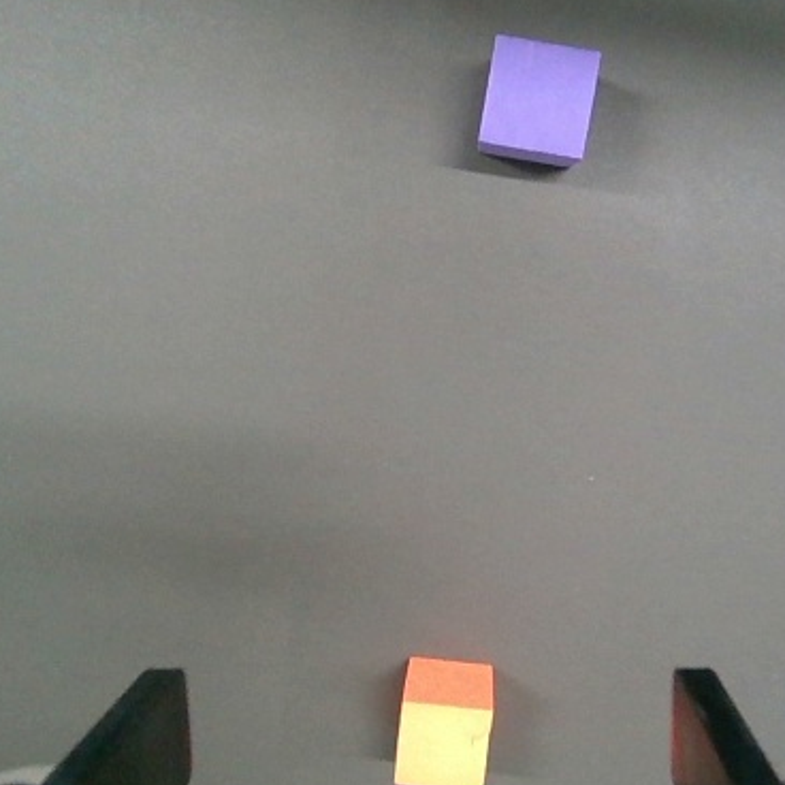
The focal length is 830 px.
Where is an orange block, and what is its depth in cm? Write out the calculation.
Position in the image: (451, 696)
Edges: (402, 719), (489, 730)
Apparent span = sqrt((489 - 402)**2 + (730 - 719)**2) = 88 px
Physical span ~ 5.8 cm
Distance = focal length * physical span / apparent span = 830 * 5.8 / 88 = 54.7 cm
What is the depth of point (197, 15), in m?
0.52
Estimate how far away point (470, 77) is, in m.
0.52
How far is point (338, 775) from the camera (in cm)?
61.5
